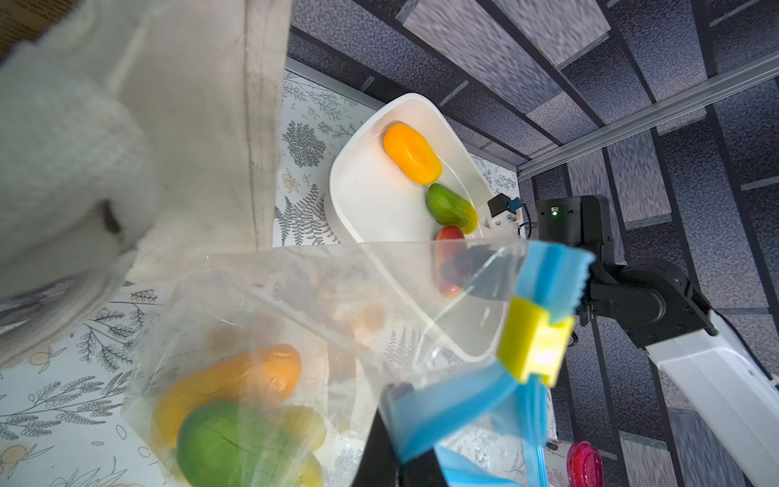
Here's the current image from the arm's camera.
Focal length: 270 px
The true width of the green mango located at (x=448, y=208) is 5.7 centimeters.
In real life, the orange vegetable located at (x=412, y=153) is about 11.1 centimeters long.
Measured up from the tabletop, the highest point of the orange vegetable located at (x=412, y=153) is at 5.8 centimeters.
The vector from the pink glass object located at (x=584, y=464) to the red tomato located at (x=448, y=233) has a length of 44.1 centimeters.
